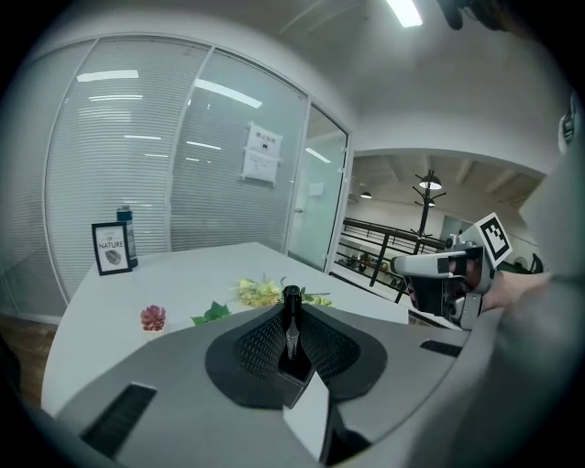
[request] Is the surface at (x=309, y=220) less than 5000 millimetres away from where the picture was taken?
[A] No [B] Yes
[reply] B
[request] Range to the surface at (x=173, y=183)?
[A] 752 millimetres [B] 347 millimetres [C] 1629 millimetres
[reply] A
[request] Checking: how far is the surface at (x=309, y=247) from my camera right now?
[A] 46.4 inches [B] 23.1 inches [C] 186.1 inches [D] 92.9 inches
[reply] D
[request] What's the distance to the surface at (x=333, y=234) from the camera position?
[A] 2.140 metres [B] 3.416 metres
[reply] A
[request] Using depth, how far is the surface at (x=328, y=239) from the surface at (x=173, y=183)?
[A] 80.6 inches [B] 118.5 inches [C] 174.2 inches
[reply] A
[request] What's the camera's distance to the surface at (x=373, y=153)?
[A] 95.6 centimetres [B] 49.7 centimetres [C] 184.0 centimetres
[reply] C
